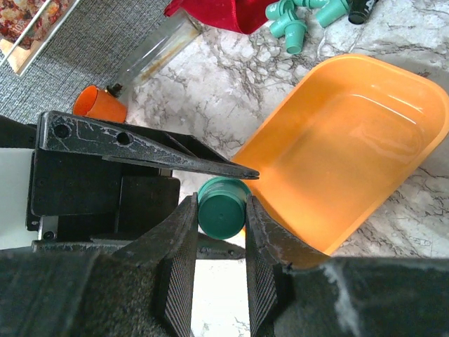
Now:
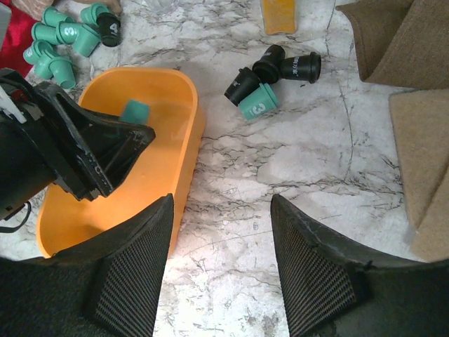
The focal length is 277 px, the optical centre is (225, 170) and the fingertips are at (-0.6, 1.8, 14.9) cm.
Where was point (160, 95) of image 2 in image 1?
[394, 100]
